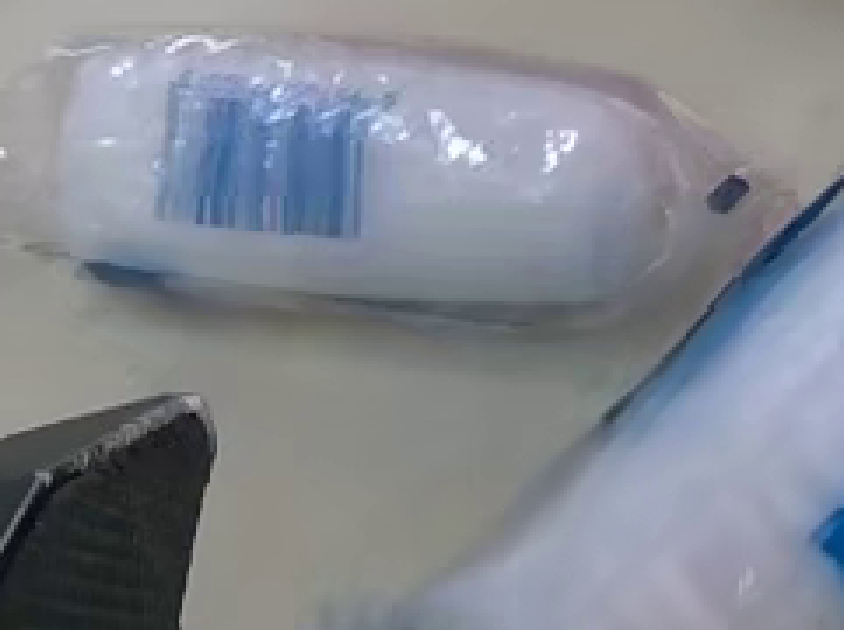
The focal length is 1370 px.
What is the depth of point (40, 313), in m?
0.171
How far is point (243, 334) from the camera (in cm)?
16.6
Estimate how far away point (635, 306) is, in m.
0.160
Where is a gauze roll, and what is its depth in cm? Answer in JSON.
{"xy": [257, 169], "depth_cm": 15.5}
